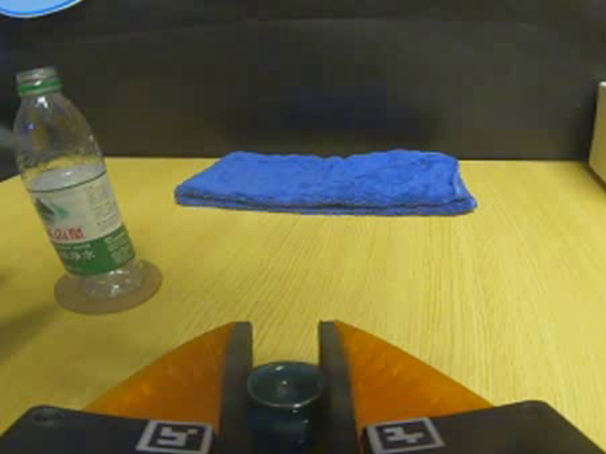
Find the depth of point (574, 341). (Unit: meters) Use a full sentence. The camera sees point (574, 341) at a depth of 0.254 meters.
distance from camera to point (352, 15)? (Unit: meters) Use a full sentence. The range from the camera to point (352, 15) is 0.483 meters.
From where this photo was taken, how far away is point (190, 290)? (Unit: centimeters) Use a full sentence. The camera is separated from point (190, 290) by 36.3 centimeters.
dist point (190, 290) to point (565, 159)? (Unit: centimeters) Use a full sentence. The Euclidean distance from point (190, 290) to point (565, 159) measures 58.9 centimeters.
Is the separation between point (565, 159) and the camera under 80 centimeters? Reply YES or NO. YES.
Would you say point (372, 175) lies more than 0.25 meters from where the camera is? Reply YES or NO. YES.
